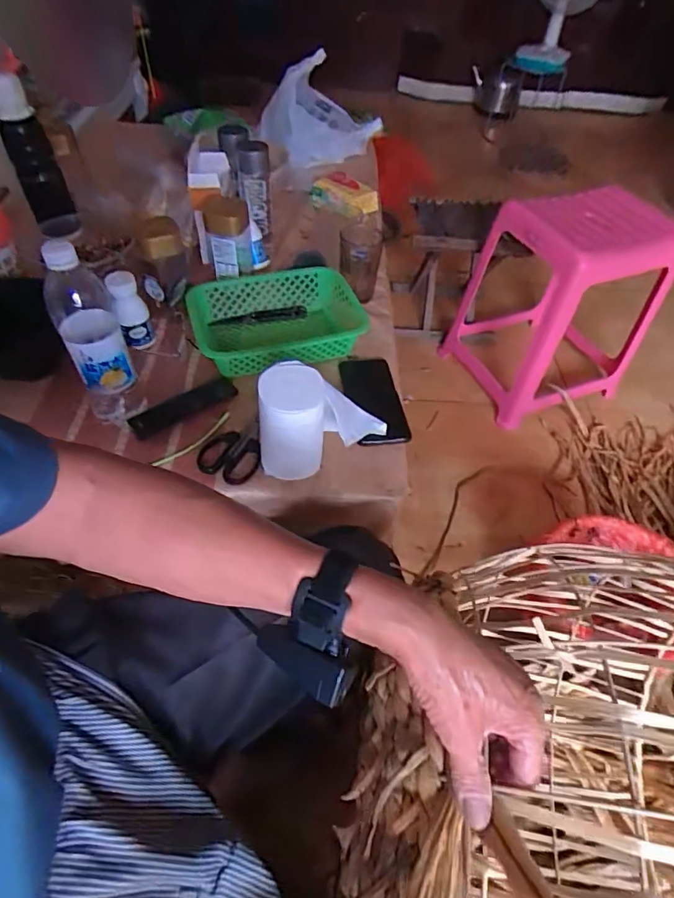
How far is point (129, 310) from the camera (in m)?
0.708
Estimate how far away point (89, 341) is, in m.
0.546
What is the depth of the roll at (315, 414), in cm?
60.5
